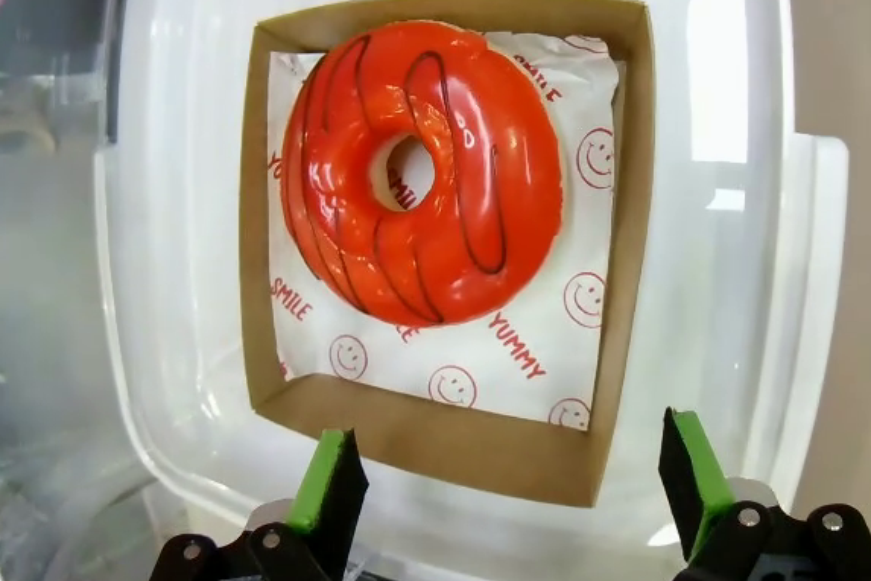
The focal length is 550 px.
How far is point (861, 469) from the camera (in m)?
0.151
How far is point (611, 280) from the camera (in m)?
0.165
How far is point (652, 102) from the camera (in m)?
0.133
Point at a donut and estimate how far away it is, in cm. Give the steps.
Position in the image: (446, 260)
Edge pixels: (421, 22), (421, 326)
Size in pixels = 326 - 22 = 304 px
True size ≈ 8.8 cm
Depth = focal length · true size / size in pixels = 550 · 8.8 / 304 = 15.9 cm
